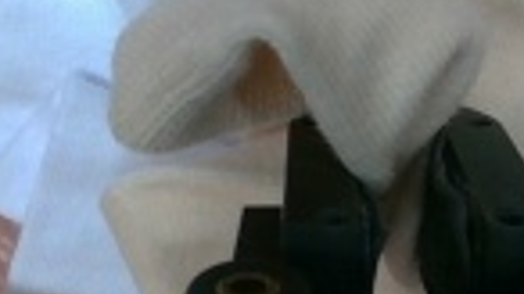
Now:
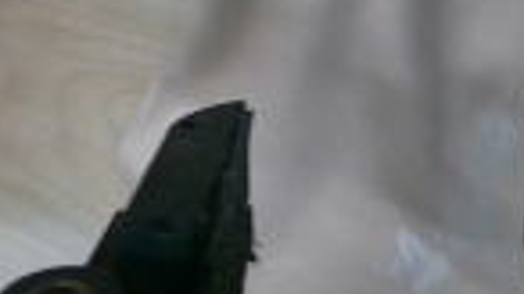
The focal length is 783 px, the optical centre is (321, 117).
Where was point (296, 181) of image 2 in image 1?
out of view
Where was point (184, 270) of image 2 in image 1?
on the gripper
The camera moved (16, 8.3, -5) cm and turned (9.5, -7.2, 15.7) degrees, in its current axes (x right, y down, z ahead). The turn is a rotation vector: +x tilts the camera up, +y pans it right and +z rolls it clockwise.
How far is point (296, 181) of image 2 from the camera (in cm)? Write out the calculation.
Same point in image 1: out of view, so can't triangulate
Estimated depth ~ 18.3 cm
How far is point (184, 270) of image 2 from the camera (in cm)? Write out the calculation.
Same point in image 1: it moves with the camera, so can't triangulate
Estimated depth ~ 7.3 cm
